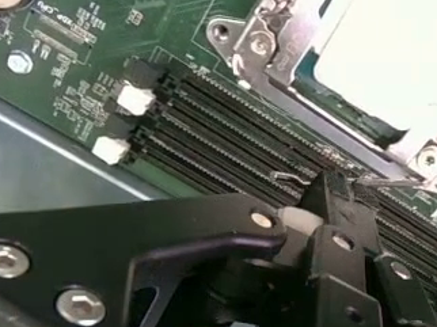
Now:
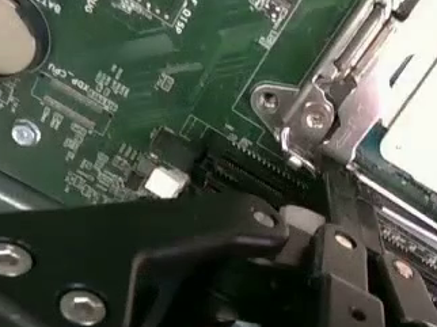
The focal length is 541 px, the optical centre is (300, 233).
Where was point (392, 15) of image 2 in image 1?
out of view
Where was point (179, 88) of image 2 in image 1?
[147, 22]
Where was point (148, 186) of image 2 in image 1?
[121, 102]
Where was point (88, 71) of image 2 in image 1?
[71, 7]
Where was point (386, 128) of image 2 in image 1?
[318, 54]
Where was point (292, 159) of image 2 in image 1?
[241, 82]
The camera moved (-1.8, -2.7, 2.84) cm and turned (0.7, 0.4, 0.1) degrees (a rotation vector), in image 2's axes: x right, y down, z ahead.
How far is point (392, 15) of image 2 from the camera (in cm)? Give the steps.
In image 1: out of view, so can't triangulate
Estimated depth ~ 12.8 cm
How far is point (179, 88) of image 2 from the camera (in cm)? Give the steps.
In image 1: (147, 22)
Lens distortion: small
Without the rotation = (147, 22) rotated by (-0.7, -0.4, -0.1) degrees = (143, 29)
Shift in y = 29 - 88 = -59 px
Pixels from centre = 29 - 233 = -204 px
Depth = (focal length * move down - pixels from centre * move ahead) / shift = (541 * (-2.7) - (-204) * 2.84) / (-59) = (-1460.7 - (-579.36)) / (-59) = -881.34 / (-59) = 14.9 cm
